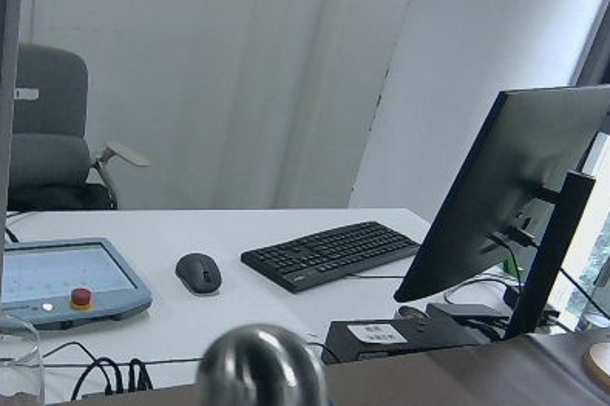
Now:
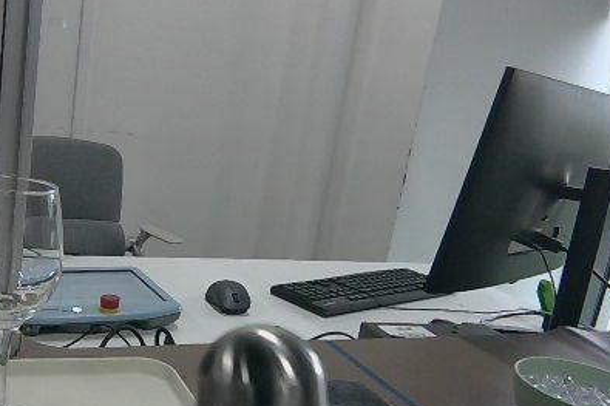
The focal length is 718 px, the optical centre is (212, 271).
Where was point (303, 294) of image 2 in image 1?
[274, 265]
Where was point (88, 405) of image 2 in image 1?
out of view
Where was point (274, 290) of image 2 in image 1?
[244, 259]
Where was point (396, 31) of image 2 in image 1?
out of view
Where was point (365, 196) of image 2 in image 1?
[337, 113]
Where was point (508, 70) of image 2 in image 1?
[504, 95]
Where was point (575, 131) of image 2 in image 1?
[561, 131]
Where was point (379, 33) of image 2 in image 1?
out of view
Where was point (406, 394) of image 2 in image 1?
out of view
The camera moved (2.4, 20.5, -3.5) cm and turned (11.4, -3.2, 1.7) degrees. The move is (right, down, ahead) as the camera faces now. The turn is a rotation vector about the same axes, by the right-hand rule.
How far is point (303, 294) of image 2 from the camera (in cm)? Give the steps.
Same point in image 1: (274, 265)
Lens distortion: small
Without the rotation = (274, 265) rotated by (-11.4, 3.2, -1.7) degrees = (318, 407)
Parallax in y = 407 - 294 = 113 px
Pixels from centre = 407 - 271 = 136 px
Depth = (focal length · move down - pixels from centre · move ahead) / parallax = (718 · 20.5 - 136 · (-3.5)) / 113 = (14719 - (-476)) / 113 = 15195 / 113 = 134.5 cm
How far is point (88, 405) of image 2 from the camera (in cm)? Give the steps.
Same point in image 1: out of view, so can't triangulate
Depth ≈ 61.9 cm
